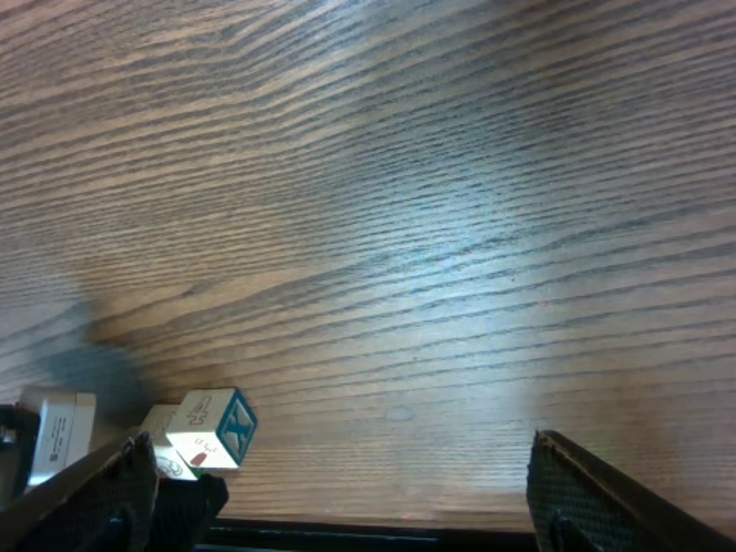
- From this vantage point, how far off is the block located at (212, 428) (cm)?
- 24.2 cm
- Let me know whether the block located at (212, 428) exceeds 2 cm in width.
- yes
